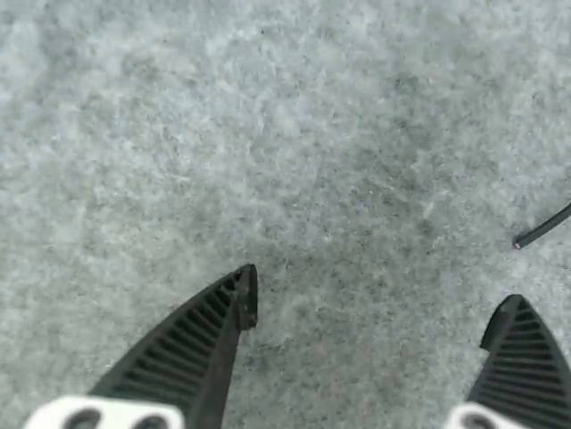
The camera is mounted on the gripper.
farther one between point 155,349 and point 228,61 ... point 228,61
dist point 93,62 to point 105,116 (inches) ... 0.7
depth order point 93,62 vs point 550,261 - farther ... point 550,261
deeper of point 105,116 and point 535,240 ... point 535,240
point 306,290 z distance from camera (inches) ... 5.4
